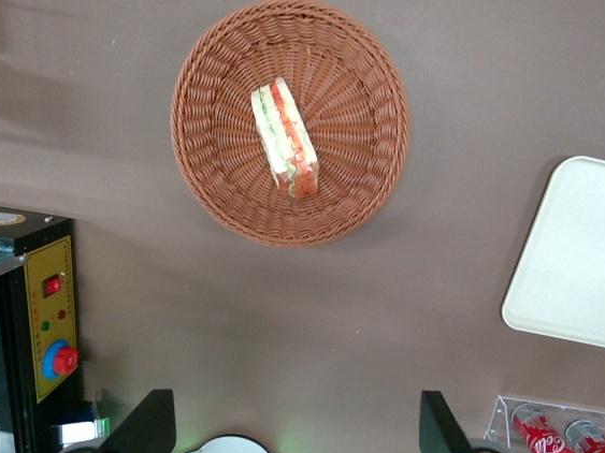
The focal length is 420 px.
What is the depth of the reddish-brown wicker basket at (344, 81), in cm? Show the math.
Actual span ≈ 29.1 cm
Opposite edges: (171, 123), (408, 123)
Span in pixels = 408 - 171 = 237 px
Distance from the camera = focal length · actual span / span in pixels = 420 · 29.1 / 237 = 51.6 cm
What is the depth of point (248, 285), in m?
0.638
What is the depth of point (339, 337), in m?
0.663
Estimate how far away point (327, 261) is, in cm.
62.1
